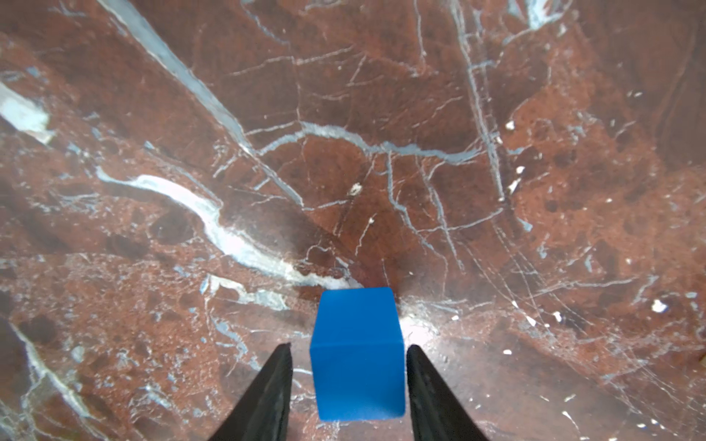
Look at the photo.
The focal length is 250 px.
1. In the gripper frame, what is the left/right and up/down move toward the blue cube (m)?
Right by 0.002 m, up by 0.016 m.
